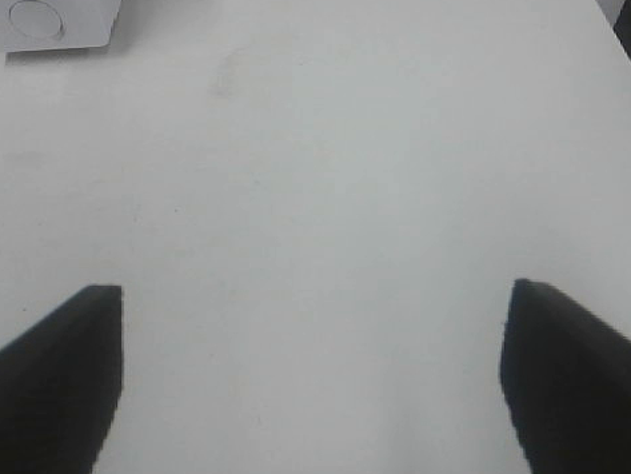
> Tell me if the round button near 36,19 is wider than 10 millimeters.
yes
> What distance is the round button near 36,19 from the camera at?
About 19.1 inches.
